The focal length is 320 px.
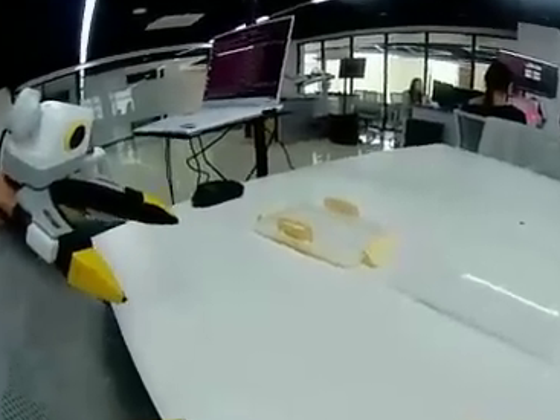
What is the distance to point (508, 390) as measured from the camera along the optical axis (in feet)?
0.56

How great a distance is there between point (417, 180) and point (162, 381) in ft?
2.07

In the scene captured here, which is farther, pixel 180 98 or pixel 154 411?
pixel 180 98

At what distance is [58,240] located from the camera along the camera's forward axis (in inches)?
8.00

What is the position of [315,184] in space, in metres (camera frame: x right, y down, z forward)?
(0.071, -0.054, 0.656)

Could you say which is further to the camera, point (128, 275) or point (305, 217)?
point (305, 217)

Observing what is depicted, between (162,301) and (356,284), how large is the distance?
212 millimetres

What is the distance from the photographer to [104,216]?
30.0 centimetres

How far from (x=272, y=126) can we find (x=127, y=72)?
2943 millimetres

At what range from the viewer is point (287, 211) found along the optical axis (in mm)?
516

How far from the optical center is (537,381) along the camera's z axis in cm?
17.1

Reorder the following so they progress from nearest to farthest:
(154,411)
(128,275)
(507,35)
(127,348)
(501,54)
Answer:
(154,411)
(127,348)
(128,275)
(501,54)
(507,35)

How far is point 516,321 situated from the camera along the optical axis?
9.46 inches

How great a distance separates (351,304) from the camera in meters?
0.30

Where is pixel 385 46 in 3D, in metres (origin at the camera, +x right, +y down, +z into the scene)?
(1.700, -2.958, 4.922)

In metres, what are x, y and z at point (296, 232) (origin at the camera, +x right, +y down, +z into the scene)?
(0.021, 0.028, 0.397)

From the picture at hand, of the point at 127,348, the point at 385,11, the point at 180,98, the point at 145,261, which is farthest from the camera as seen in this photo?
the point at 180,98

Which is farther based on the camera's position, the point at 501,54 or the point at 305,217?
the point at 501,54

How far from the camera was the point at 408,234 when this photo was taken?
42.9cm

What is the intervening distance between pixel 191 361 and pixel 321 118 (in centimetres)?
512.0

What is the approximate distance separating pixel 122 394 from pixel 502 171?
100.7cm

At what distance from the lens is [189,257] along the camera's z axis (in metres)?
0.41

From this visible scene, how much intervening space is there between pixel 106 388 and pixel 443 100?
4.67 metres
